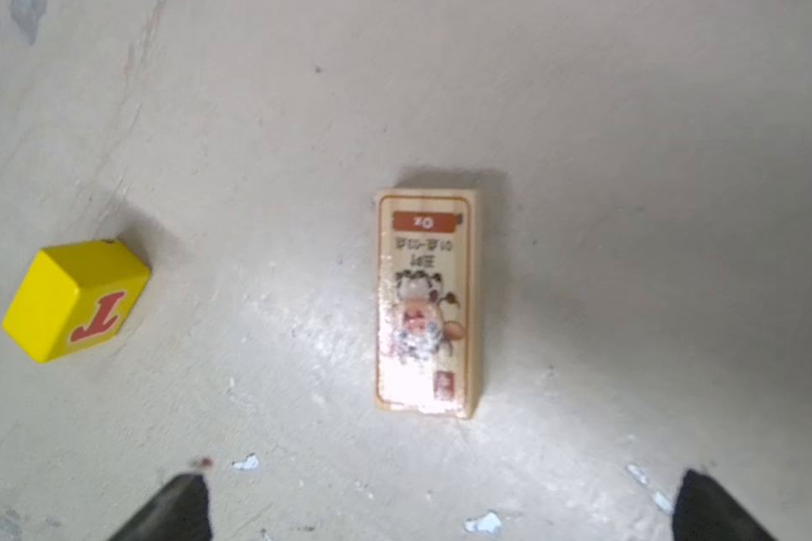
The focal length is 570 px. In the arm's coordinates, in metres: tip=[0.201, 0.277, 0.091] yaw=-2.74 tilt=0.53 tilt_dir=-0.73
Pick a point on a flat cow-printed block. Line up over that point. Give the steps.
Flat cow-printed block: pixel (427, 303)
Where the gripper would land: (501, 372)
Offset right in the picture ~ -0.019 m
Offset up in the picture ~ 0.022 m
Picture right, in the arm's axes = (cos(yaw), sin(yaw)) = (cos(-2.74), sin(-2.74)) = (-0.920, -0.391)
Picture up, in the arm's axes = (-sin(yaw), cos(yaw)) = (0.391, -0.920)
Move = offset right * picture right + offset up * picture up = -0.019 * (-0.920, -0.391) + 0.022 * (0.391, -0.920) = (0.026, -0.013) m
New position = tip + move = (0.201, 0.277) + (0.026, -0.013) = (0.227, 0.264) m
Length of the move = sqrt(0.026**2 + (-0.013)**2) = 0.029 m
Lined up before the move (within 0.02 m)? 0.029 >= 0.02, so no
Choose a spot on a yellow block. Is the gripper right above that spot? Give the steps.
Yellow block: pixel (76, 303)
Where the gripper would land: (501, 372)
Offset right in the picture ~ -0.123 m
Offset up in the picture ~ 0.020 m
Picture right, in the arm's axes = (cos(yaw), sin(yaw)) = (cos(-2.74), sin(-2.74)) = (-0.920, -0.391)
Picture up, in the arm's axes = (-sin(yaw), cos(yaw)) = (0.391, -0.920)
Move = offset right * picture right + offset up * picture up = -0.123 * (-0.920, -0.391) + 0.020 * (0.391, -0.920) = (0.121, 0.030) m
New position = tip + move = (0.201, 0.277) + (0.121, 0.030) = (0.322, 0.307) m
Length of the move = sqrt(0.121**2 + 0.030**2) = 0.125 m
Lined up (within 0.02 m)? 0.125 >= 0.02, so no
